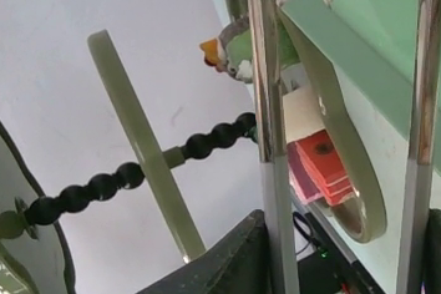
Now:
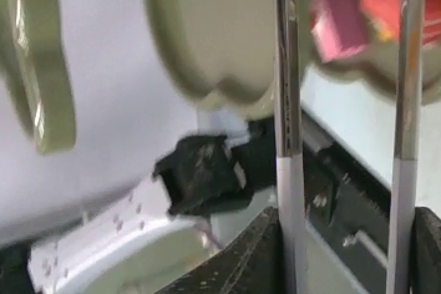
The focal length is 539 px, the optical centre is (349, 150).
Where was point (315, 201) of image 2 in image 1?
out of view
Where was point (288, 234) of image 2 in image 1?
on the gripper
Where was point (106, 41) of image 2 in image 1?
[202, 183]
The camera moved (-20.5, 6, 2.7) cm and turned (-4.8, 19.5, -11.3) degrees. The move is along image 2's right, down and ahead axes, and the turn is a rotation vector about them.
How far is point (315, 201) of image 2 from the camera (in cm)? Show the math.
In image 1: out of view, so can't triangulate
Depth by eye ≈ 60.8 cm
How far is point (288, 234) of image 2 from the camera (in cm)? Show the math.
In image 1: it moves with the camera, so can't triangulate
Depth by eye ≈ 12.9 cm
